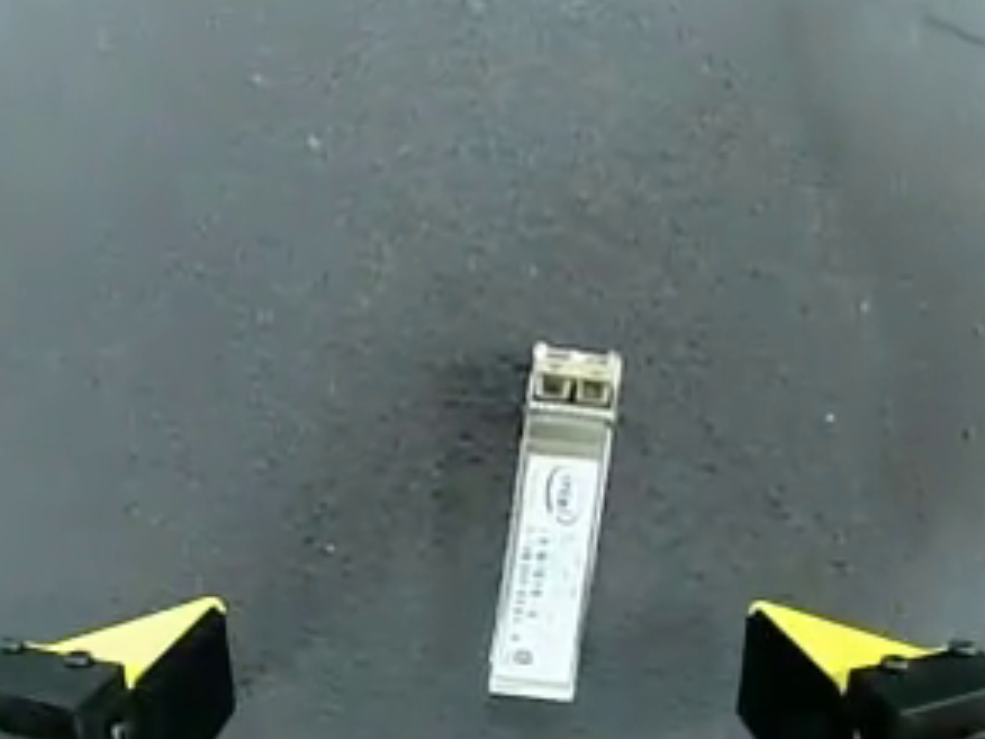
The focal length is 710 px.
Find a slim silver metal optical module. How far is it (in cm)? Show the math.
Location: (571, 396)
Edge pixels: (509, 518), (599, 530)
Size in pixels = √((599 − 509)² + (530 − 518)²) = 91 px
Real size ≈ 1.4 cm
Distance = focal length × real size ÷ size in pixels = 710 × 1.4 ÷ 91 = 10.9 cm
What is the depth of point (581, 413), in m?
0.108
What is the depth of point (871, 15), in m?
0.131
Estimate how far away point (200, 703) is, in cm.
9.2
